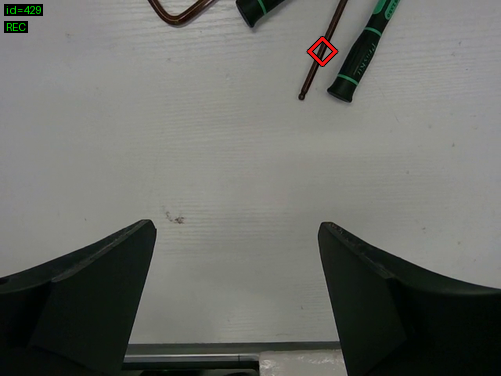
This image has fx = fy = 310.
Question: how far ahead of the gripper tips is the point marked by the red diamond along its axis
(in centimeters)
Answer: 13.6 cm from the fingertips.

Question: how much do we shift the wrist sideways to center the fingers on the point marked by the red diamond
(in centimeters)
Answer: Just about 5.8 cm right.

